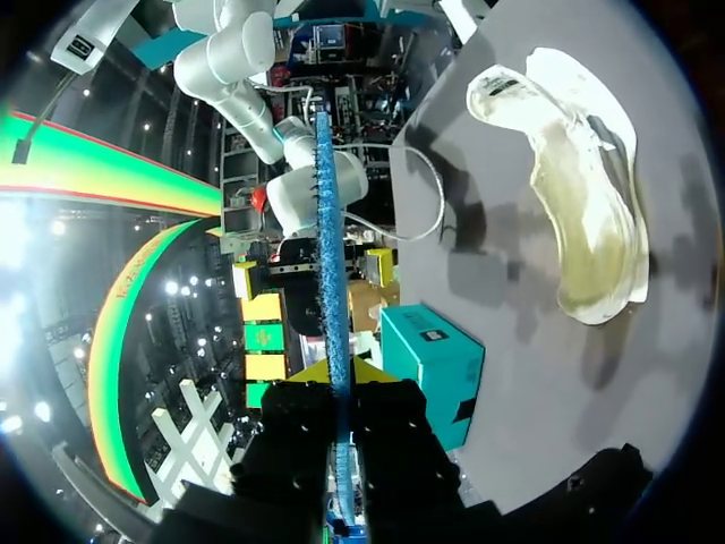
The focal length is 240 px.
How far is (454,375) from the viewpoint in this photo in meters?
0.41

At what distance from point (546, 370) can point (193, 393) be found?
597.5cm

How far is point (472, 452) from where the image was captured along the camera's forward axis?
39.5cm

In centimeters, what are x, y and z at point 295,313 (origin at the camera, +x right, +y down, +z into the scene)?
(-6.4, 4.5, 25.0)

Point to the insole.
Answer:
(330, 261)

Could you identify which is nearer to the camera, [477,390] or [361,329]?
[477,390]

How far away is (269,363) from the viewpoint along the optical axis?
6706 millimetres

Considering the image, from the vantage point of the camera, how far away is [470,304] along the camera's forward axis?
0.47m

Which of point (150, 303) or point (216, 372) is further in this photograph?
point (216, 372)

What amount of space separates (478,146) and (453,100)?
0.466 feet

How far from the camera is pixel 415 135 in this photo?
0.64 meters

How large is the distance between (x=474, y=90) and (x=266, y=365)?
7.78m

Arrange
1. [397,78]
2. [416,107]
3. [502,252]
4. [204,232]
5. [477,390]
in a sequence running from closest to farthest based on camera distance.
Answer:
[502,252] < [477,390] < [416,107] < [397,78] < [204,232]

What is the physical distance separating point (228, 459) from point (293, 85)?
7678 mm

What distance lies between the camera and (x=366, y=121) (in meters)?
2.33

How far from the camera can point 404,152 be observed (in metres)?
0.76

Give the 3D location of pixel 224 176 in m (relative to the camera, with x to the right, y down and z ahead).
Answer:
(-1.356, -0.993, 2.105)

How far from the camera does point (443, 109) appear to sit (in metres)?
0.44
